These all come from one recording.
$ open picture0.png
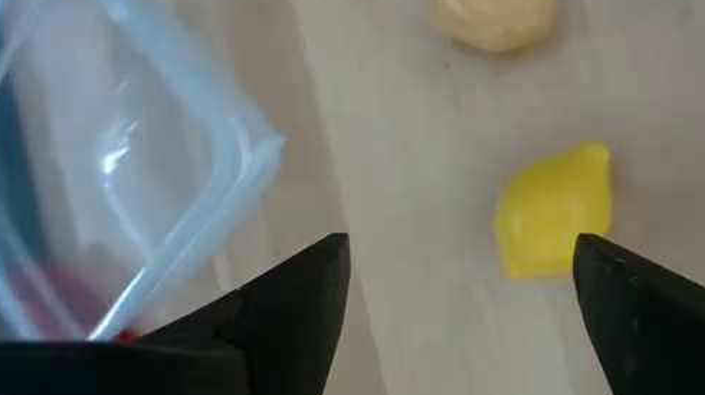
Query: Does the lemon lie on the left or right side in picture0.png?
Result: right
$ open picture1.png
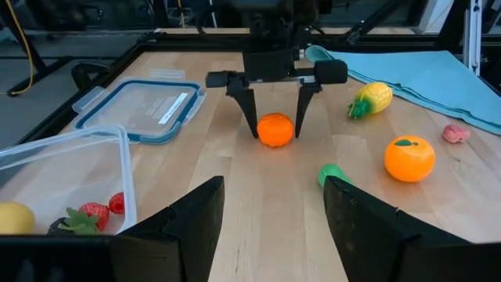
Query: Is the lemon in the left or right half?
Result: left
